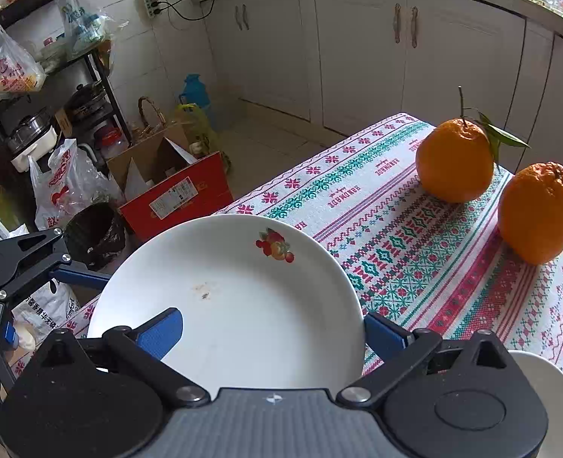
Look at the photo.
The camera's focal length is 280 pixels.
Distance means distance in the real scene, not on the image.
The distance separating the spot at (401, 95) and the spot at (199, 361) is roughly 39.5 inches.
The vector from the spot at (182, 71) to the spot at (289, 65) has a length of 27.0 inches.
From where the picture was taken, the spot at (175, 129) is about 35.8 inches away.
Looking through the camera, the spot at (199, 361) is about 6.1 inches away.
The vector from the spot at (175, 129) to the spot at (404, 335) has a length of 39.3 inches.
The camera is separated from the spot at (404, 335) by 3.7 inches.
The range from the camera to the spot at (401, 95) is 33.2 inches.
